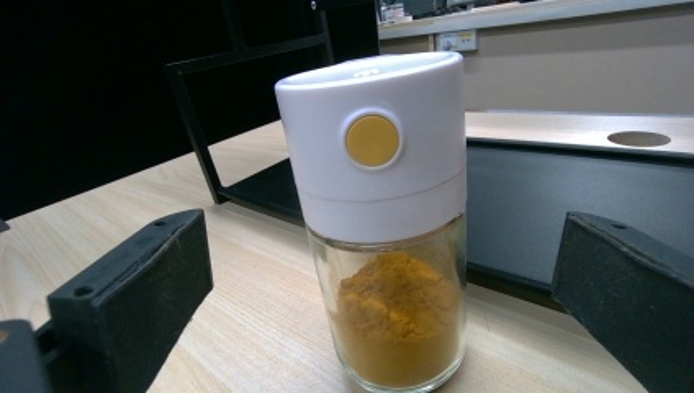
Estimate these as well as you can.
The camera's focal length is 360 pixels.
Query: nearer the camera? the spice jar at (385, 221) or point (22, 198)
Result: spice jar at (385, 221)
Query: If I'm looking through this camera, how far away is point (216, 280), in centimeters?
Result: 25.4
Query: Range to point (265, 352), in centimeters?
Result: 19.0
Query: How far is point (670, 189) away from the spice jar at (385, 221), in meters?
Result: 0.278
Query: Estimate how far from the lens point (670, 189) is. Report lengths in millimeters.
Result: 266
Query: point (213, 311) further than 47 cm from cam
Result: no
